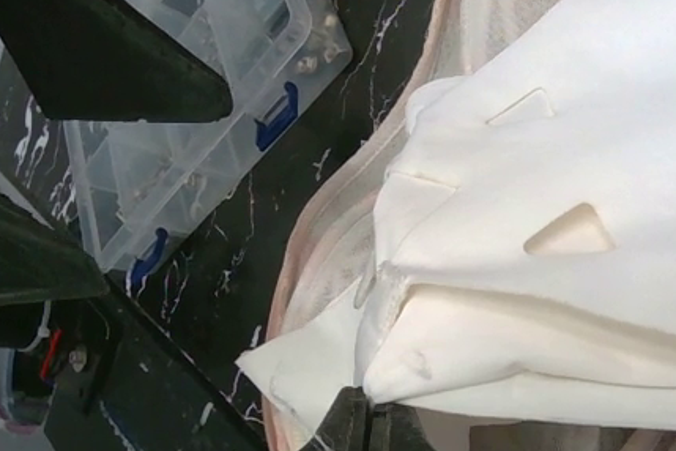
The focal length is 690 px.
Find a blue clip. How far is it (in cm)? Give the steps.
Position in the image: (281, 117)
Opposite edges: (257, 144), (297, 93)
Size in the image = sqrt((297 - 257)^2 + (144 - 93)^2) = 65 px
Real size: about 2.9 cm
Distance from the camera = focal length * real size / size in the image = 690 * 2.9 / 65 = 30.8 cm
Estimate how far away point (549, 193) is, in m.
0.149
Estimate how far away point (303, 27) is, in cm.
30.2
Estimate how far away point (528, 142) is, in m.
0.163
